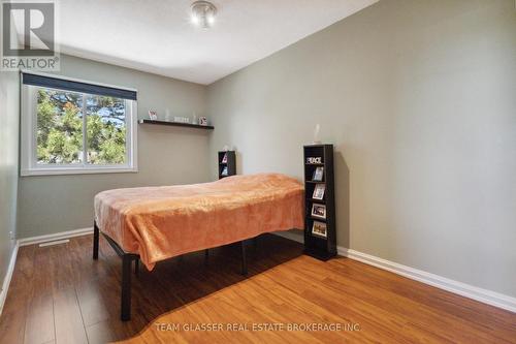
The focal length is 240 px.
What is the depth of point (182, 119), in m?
4.213
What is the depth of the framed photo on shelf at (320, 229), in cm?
259.6
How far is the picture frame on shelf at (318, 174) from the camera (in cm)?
257.8
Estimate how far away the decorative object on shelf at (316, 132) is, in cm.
276.6
